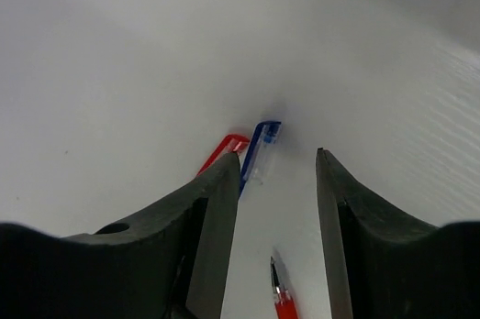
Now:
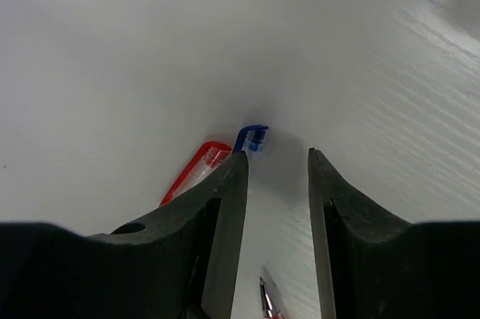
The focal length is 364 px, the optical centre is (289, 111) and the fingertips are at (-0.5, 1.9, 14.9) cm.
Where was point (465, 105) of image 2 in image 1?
[457, 107]
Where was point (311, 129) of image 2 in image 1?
[319, 125]
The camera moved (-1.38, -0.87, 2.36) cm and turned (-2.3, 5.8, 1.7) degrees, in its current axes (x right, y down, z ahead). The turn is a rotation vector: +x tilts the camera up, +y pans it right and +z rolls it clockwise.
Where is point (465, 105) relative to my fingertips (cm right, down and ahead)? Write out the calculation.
Match in image 1: (457, 107)
Lens distortion: small
Corrected for the turn = (457, 107) rotated by (2.3, -5.8, -1.7) degrees = (414, 89)
Parallax in x = 414 - 465 = -51 px
Pixels from centre = 414 - 289 = 125 px
Depth = (focal length * move right - pixels from centre * move ahead) / parallax = (364 * (-1.38) - 125 * 2.36) / (-51) = (-502.32 - 295) / (-51) = -797.32 / (-51) = 15.6 cm
Right of the camera = (x - centre x) * depth / focal length = (465 - 289) * 15.6 / 364 = 7.5 cm
Down from the camera = (y - centre y) * depth / focal length = (105 - 111) * 15.6 / 364 = -0.3 cm
From the fingertips = (right, down, depth) - fingertips = (7.5, -0.3, 15.6) - (-0.5, 1.9, 14.9) = (8.0, -2.2, 0.7) cm
Is that point where the fingertips would close? no
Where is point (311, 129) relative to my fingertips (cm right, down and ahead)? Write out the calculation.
Match in image 1: (319, 125)
Lens distortion: small
Corrected for the turn = (319, 125) rotated by (2.3, -5.8, -1.7) degrees = (282, 110)
Parallax in x = 282 - 311 = -29 px
Pixels from centre = 282 - 289 = -7 px
Depth = (focal length * move right - pixels from centre * move ahead) / parallax = (364 * (-1.38) - (-7) * 2.36) / (-29) = (-502.32 - (-16.52)) / (-29) = -485.8 / (-29) = 16.8 cm
Right of the camera = (x - centre x) * depth / focal length = (311 - 289) * 16.8 / 364 = 1.0 cm
Down from the camera = (y - centre y) * depth / focal length = (129 - 111) * 16.8 / 364 = 0.8 cm
From the fingertips = (right, down, depth) - fingertips = (1.0, 0.8, 16.8) - (-0.5, 1.9, 14.9) = (1.5, -1.1, 1.9) cm
Is that point where the fingertips would close? no
